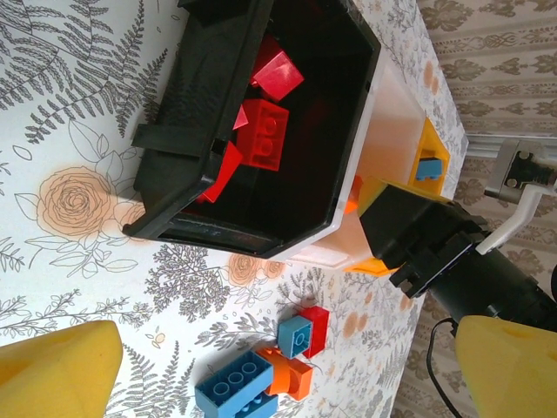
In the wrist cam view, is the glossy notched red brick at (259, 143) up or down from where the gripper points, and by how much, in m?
0.006 up
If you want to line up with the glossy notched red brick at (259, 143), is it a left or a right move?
left
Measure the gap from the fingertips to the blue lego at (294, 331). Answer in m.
0.260
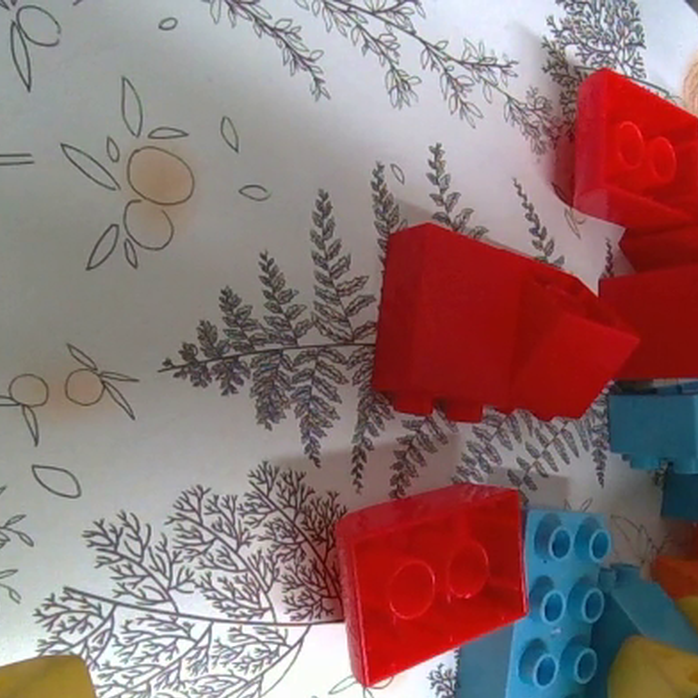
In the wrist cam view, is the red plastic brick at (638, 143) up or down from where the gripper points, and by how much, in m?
0.059 up
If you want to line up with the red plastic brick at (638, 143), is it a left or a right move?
right
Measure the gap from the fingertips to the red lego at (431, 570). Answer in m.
0.058
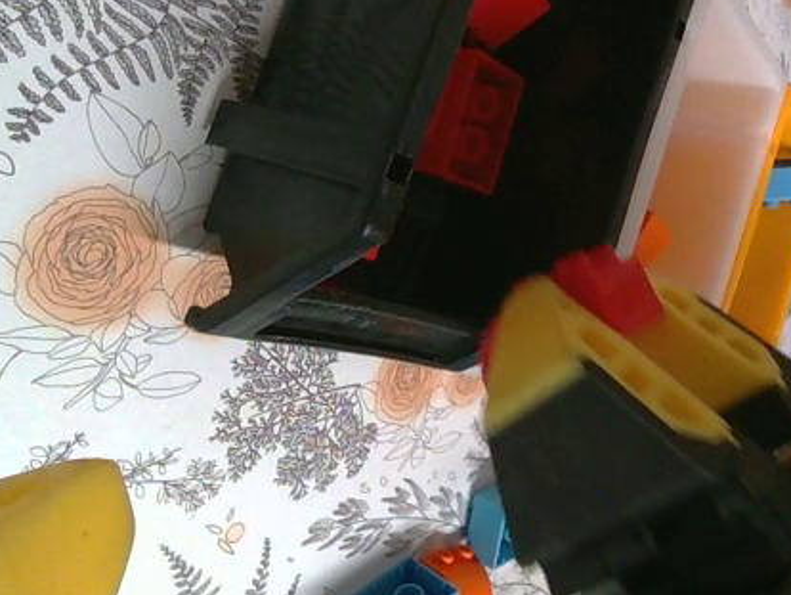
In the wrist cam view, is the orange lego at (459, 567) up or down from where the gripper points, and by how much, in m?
0.228 down
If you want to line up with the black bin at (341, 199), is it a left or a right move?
left
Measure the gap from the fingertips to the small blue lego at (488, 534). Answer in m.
0.292
